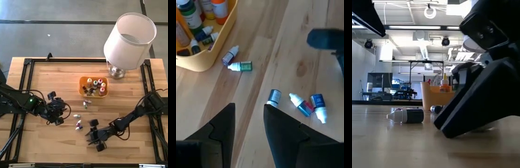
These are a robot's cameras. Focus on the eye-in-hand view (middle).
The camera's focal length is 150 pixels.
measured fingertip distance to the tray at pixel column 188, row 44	29.4 centimeters
